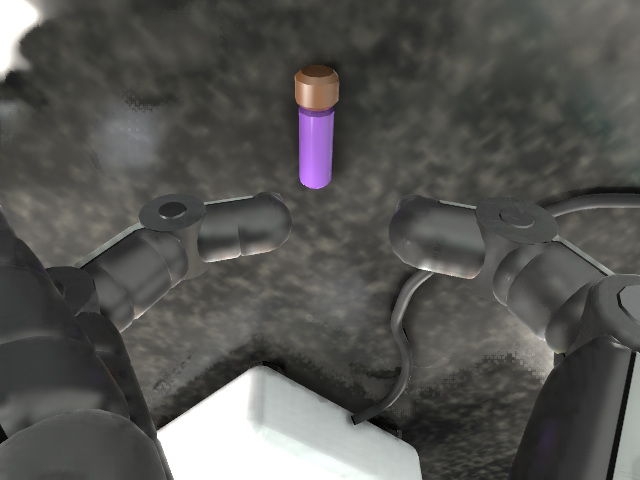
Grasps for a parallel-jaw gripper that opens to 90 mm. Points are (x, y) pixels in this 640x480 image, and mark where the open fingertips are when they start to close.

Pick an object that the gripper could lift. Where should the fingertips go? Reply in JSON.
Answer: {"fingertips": [[270, 126], [361, 126]]}

